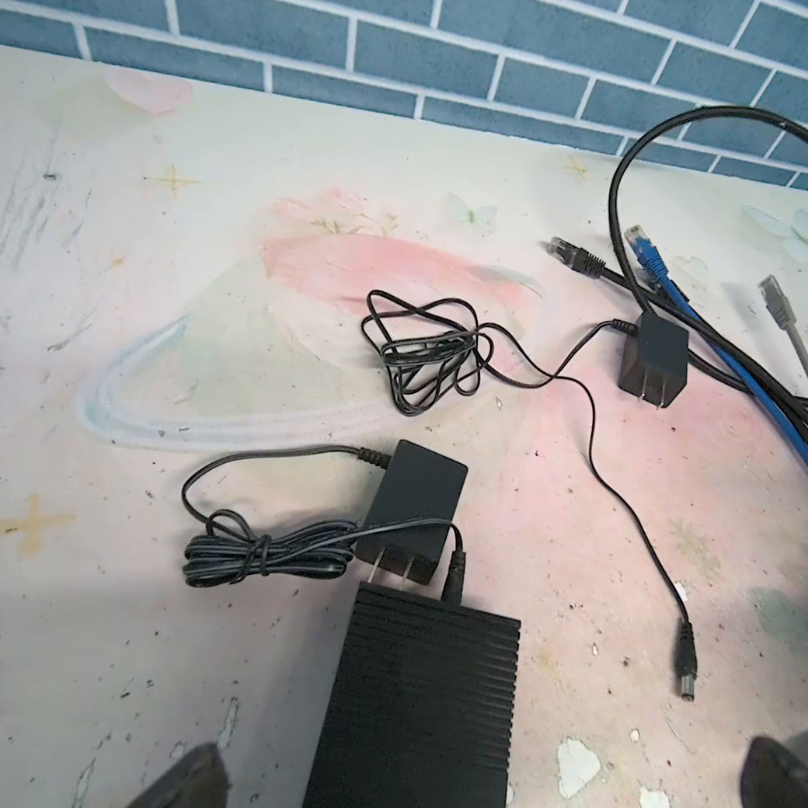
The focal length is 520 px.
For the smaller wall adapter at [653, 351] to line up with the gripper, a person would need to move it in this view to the left.
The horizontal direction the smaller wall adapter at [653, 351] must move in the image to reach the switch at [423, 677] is left.
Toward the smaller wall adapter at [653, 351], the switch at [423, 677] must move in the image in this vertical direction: up.
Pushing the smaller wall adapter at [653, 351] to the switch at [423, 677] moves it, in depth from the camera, closer
